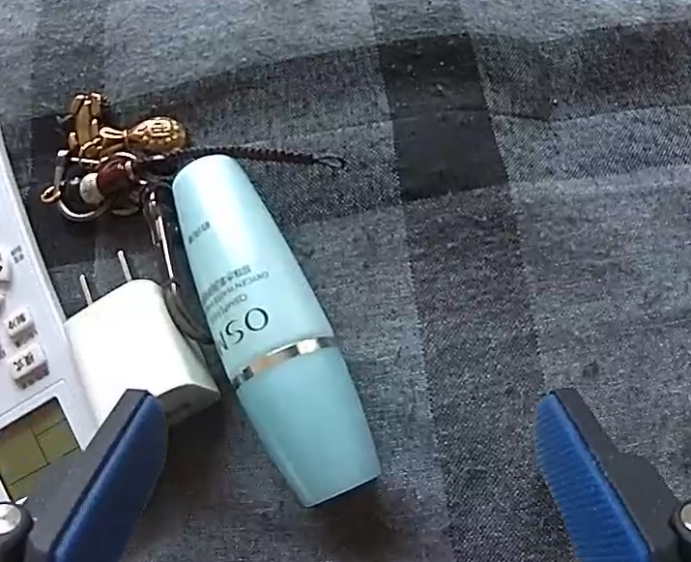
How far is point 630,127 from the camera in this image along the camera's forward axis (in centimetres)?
15.1

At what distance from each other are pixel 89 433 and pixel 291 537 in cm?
5.4

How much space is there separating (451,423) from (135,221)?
101 mm

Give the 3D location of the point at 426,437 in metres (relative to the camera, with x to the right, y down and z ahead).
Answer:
(0.019, 0.037, 0.135)

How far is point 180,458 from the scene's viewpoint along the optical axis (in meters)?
0.140

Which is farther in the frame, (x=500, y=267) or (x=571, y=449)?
(x=500, y=267)

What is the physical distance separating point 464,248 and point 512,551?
0.246 feet

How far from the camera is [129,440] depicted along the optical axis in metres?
0.095

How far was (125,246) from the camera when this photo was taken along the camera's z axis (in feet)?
0.521

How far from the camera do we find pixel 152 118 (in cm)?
16.8

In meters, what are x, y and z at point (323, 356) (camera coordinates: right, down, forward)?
(-0.005, 0.016, 0.127)

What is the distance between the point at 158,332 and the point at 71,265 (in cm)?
4.7

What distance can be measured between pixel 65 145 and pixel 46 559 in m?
0.139

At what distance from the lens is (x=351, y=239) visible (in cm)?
15.0

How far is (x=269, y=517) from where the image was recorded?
134 mm

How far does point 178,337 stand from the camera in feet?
0.438

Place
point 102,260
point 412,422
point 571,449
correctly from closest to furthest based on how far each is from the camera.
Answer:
point 571,449 < point 412,422 < point 102,260

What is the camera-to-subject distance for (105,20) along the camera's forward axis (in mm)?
180

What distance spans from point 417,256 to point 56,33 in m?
0.148

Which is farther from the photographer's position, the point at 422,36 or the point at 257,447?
the point at 422,36

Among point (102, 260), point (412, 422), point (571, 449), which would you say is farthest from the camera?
point (102, 260)

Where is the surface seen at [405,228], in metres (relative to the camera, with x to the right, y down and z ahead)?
(0.015, -0.013, 0.149)

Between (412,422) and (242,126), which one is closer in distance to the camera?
(412,422)
